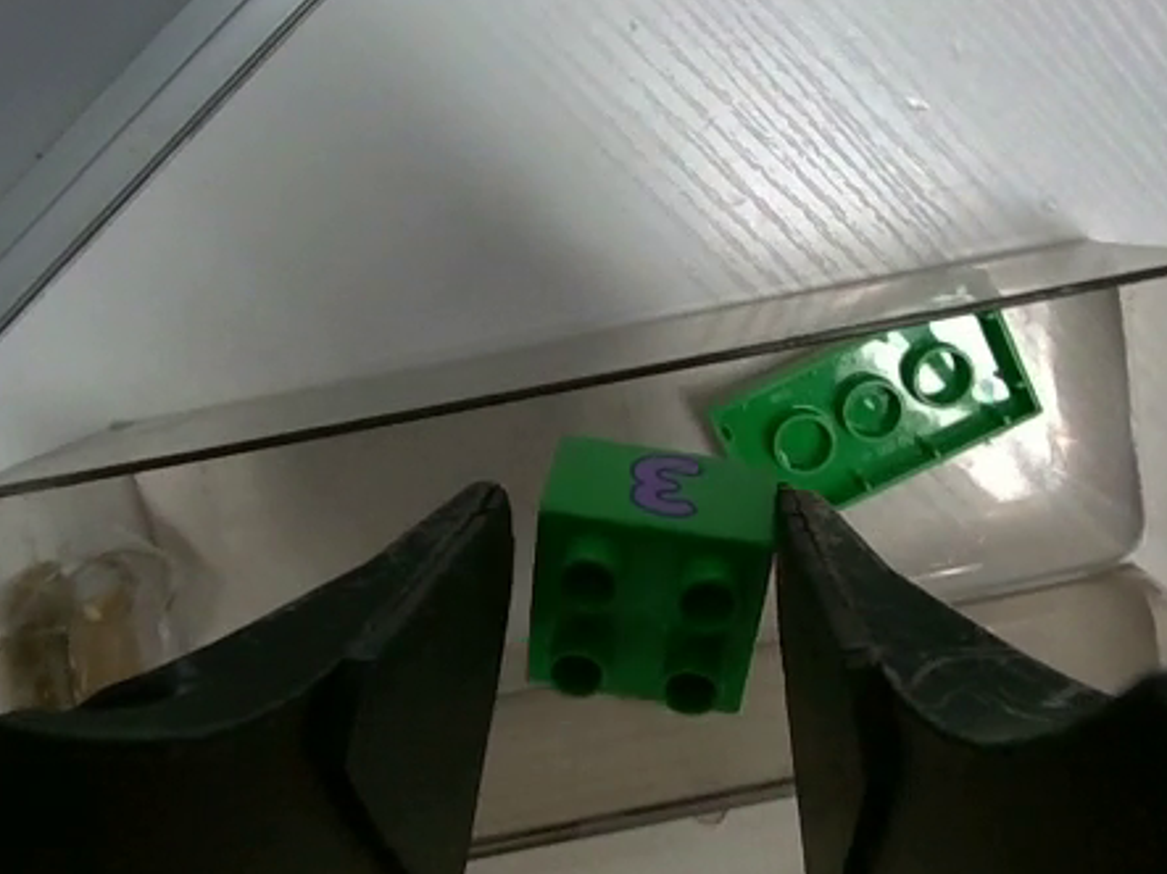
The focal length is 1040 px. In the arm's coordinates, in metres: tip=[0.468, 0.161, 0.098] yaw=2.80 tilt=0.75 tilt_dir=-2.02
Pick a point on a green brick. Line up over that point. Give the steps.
Green brick: at (654, 548)
Spot straight below the gripper: (641, 510)
Error right in the image ≈ 0.002 m
Error up in the image ≈ -0.002 m
Image right, in the arm's axes = (cos(yaw), sin(yaw)) = (cos(2.80), sin(2.80)) = (-0.942, 0.335)
Image up, in the arm's axes = (-sin(yaw), cos(yaw)) = (-0.335, -0.942)
Move = error right · image right + error up · image up = 0.002 · (-0.942, 0.335) + (-0.002) · (-0.335, -0.942) = (-0.001, 0.003) m
Goal = tip + move = (0.468, 0.161) + (-0.001, 0.003) = (0.467, 0.164) m
Distance to move = √((-0.001)² + 0.003²) = 0.003 m
Lined up before moving (within 0.02 m)? 0.003 < 0.02, so yes
